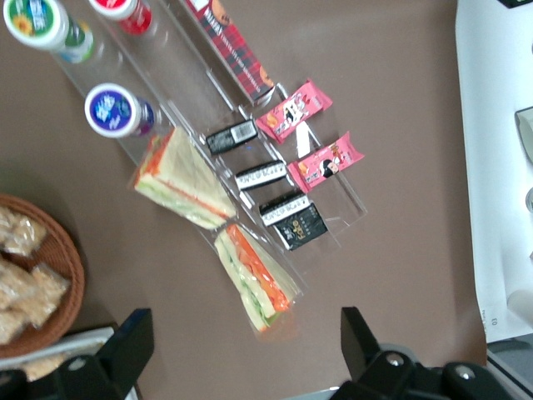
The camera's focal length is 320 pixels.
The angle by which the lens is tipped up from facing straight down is 10°.
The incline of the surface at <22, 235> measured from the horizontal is 25°.
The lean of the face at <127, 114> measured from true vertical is 84°.
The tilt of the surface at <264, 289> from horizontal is 44°.
